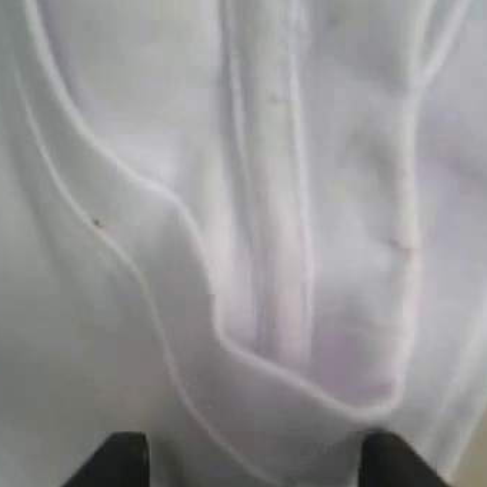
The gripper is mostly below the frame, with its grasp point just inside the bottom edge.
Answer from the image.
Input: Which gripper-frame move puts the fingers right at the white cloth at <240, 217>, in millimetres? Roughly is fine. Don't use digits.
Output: One millimetre left, then forty-two millimetres up, then fifteen millimetres forward
